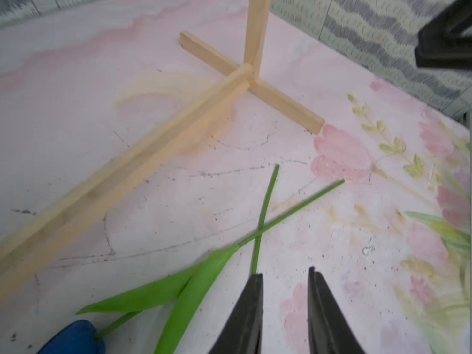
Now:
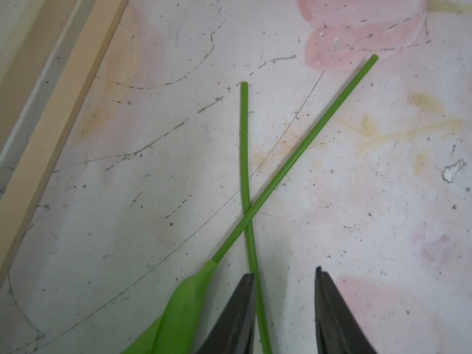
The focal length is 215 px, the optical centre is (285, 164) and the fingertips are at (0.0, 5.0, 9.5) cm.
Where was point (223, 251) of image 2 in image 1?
[240, 245]
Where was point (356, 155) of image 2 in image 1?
[323, 223]
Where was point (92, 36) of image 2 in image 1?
[214, 113]
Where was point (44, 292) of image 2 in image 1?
[125, 228]
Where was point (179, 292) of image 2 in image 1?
[212, 260]
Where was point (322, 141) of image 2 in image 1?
[308, 209]
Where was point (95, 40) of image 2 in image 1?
[214, 114]
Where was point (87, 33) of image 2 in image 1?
[213, 111]
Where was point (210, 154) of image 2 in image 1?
[249, 192]
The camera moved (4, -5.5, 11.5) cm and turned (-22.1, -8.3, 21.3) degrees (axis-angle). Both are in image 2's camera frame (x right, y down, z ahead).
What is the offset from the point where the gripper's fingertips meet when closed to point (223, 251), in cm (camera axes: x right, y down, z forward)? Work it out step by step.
Same point in image 1: (240, 245)
Lens distortion: small
Corrected for the turn = (240, 245) rotated by (22.1, 8.3, -21.3) degrees = (289, 164)
Shift in y = 164 - 251 = -87 px
Pixels from centre = 164 - 164 = 0 px
Depth = (focal length * move down - pixels from centre * move ahead) / shift = (215 * (-5.5) - 0 * 11.5) / (-87) = (-1182.5 - 0) / (-87) = -1182.5 / (-87) = 13.6 cm
Right of the camera ≈ -3.9 cm
Down from the camera ≈ 5.2 cm
Offset = (right, down, depth) - fingertips = (-3.9, 5.2, 13.6) - (0.0, 5.0, 9.5) = (-3.9, 0.2, 4.1) cm
Between the fingers? no
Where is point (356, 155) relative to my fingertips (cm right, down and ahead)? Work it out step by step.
Same point in image 1: (323, 223)
Lens distortion: small, but non-square pixels can throw off triangulation
Depth by eye ≈ 14.3 cm
Right of the camera = (x - centre x) * depth / focal length = (356 - 285) * 14.3 / 215 = 4.7 cm
Down from the camera = (y - centre y) * depth / focal length = (155 - 164) * 14.3 / 215 = -0.6 cm
Offset = (right, down, depth) - fingertips = (4.7, -0.6, 14.3) - (0.0, 5.0, 9.5) = (4.7, -5.6, 4.8) cm
Between the fingers? no
